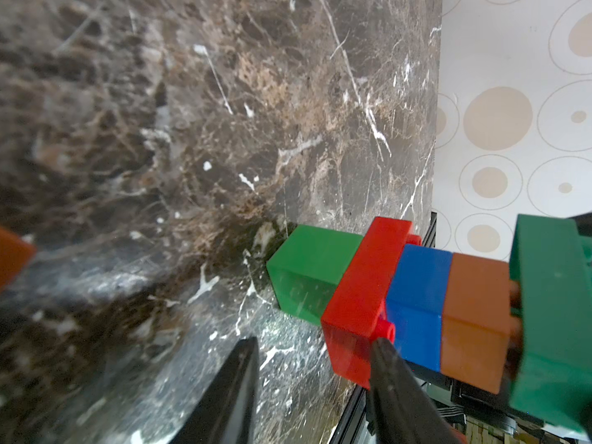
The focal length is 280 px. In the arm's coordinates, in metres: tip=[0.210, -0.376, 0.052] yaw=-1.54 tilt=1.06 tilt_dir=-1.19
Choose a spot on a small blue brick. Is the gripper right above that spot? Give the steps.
Small blue brick: pixel (416, 292)
Spot straight below the gripper: (226, 315)
Error right in the image ~ 0.028 m
Error up in the image ~ 0.015 m
Image right, in the arm's axes = (cos(yaw), sin(yaw)) = (cos(-1.54), sin(-1.54)) = (0.031, -1.000)
Image up, in the arm's axes = (-sin(yaw), cos(yaw)) = (1.000, 0.031)
Move = error right * image right + error up * image up = 0.028 * (0.031, -1.000) + 0.015 * (1.000, 0.031) = (0.016, -0.028) m
New position = tip + move = (0.210, -0.376) + (0.016, -0.028) = (0.226, -0.404) m
Distance to move = sqrt(0.016**2 + (-0.028)**2) = 0.032 m
Lined up (within 0.02 m)? 0.032 >= 0.02, so no
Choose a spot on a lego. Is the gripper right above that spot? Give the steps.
Lego: pixel (305, 266)
Spot straight below the gripper: (226, 315)
Error right in the image ~ 0.029 m
Error up in the image ~ 0.014 m
Image right, in the arm's axes = (cos(yaw), sin(yaw)) = (cos(-1.54), sin(-1.54)) = (0.031, -1.000)
Image up, in the arm's axes = (-sin(yaw), cos(yaw)) = (1.000, 0.031)
Move = error right * image right + error up * image up = 0.029 * (0.031, -1.000) + 0.014 * (1.000, 0.031) = (0.015, -0.029) m
New position = tip + move = (0.210, -0.376) + (0.015, -0.029) = (0.225, -0.405) m
Distance to move = sqrt(0.015**2 + (-0.029)**2) = 0.033 m
Lined up (within 0.02 m)? 0.033 >= 0.02, so no
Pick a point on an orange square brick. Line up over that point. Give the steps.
Orange square brick: pixel (474, 346)
Spot straight below the gripper: (226, 315)
Error right in the image ~ 0.025 m
Error up in the image ~ 0.004 m
Image right, in the arm's axes = (cos(yaw), sin(yaw)) = (cos(-1.54), sin(-1.54)) = (0.031, -1.000)
Image up, in the arm's axes = (-sin(yaw), cos(yaw)) = (1.000, 0.031)
Move = error right * image right + error up * image up = 0.025 * (0.031, -1.000) + 0.004 * (1.000, 0.031) = (0.005, -0.025) m
New position = tip + move = (0.210, -0.376) + (0.005, -0.025) = (0.215, -0.401) m
Distance to move = sqrt(0.005**2 + (-0.025)**2) = 0.025 m
Lined up before moving (within 0.02 m)? 0.025 >= 0.02, so no
